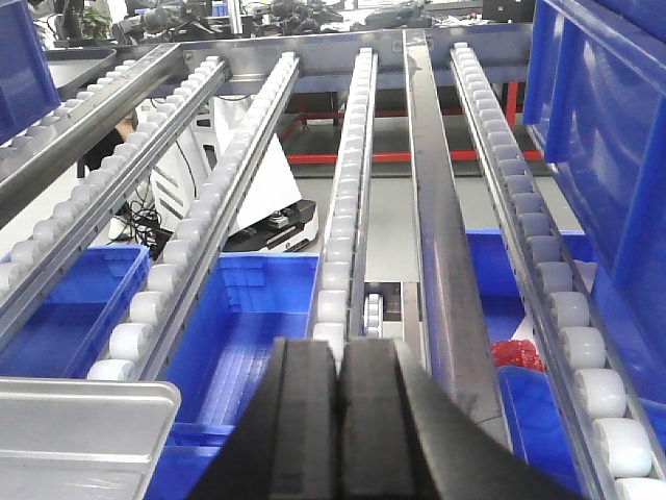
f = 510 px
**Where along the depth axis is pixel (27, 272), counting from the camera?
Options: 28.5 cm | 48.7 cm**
48.7 cm

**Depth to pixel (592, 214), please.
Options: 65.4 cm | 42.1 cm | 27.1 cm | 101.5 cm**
42.1 cm

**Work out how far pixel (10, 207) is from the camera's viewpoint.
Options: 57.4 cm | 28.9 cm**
57.4 cm

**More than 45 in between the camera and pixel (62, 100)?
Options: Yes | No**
No

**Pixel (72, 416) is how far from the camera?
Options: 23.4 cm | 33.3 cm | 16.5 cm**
33.3 cm

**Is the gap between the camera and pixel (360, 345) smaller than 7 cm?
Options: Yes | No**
No

